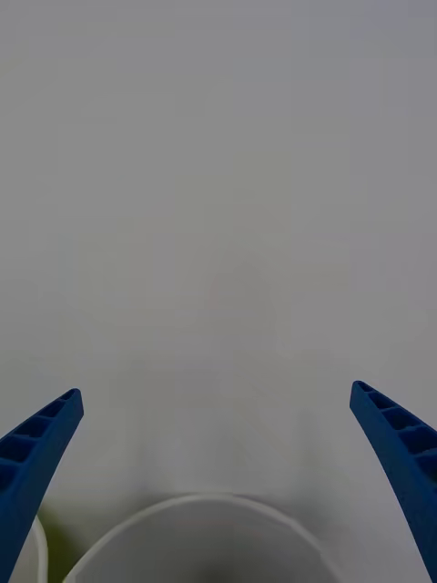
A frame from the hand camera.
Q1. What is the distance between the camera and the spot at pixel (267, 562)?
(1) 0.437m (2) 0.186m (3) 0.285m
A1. 3

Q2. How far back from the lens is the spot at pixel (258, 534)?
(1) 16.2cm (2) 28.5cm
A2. 2

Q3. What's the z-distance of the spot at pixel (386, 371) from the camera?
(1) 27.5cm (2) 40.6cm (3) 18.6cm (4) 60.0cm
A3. 1

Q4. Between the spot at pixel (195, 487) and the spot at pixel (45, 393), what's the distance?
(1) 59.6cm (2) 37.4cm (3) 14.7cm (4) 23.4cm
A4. 3

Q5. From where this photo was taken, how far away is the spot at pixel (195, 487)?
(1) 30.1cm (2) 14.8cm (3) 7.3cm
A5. 1

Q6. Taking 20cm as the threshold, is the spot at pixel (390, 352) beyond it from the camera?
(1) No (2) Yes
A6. 2

